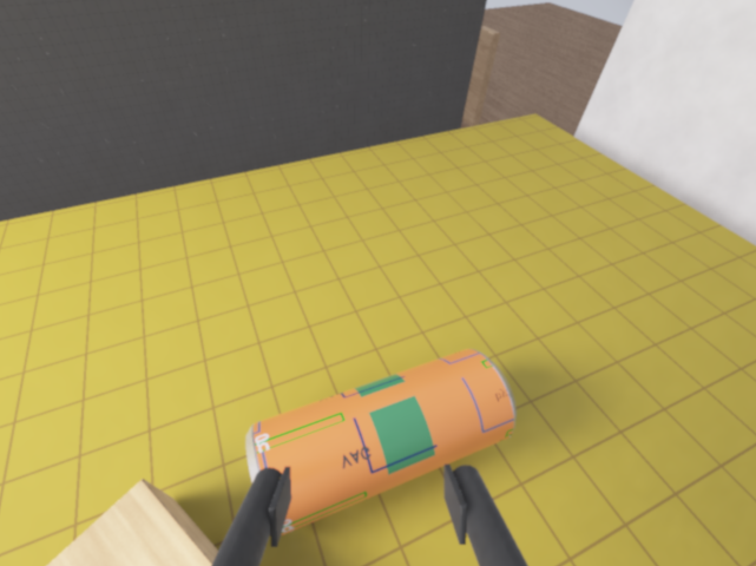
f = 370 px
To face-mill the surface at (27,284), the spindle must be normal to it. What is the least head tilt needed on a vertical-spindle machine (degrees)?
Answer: 0
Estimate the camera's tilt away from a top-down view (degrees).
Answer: 44
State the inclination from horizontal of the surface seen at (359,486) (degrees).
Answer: 64
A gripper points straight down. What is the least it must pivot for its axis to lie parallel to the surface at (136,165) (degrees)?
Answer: 0
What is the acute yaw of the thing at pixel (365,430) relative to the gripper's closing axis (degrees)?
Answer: 21
